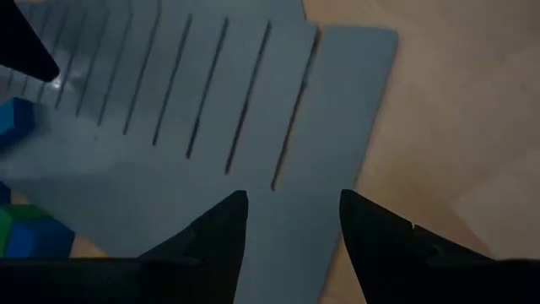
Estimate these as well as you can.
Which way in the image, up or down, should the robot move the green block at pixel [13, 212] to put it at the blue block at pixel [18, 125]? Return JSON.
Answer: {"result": "up"}
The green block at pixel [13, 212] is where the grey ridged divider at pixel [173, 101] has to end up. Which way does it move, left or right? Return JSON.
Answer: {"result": "left"}
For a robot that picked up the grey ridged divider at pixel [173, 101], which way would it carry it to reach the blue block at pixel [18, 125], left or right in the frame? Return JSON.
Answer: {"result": "left"}
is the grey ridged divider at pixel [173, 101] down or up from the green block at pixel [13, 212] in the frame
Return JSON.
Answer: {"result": "up"}
